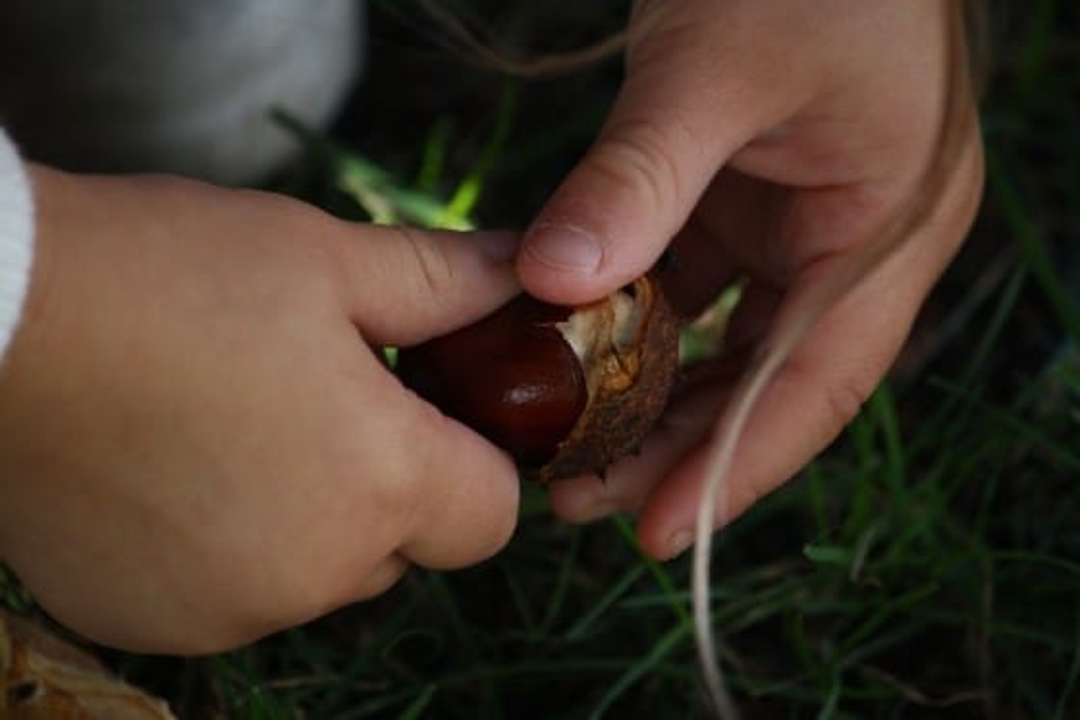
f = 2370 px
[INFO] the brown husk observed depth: 315 mm
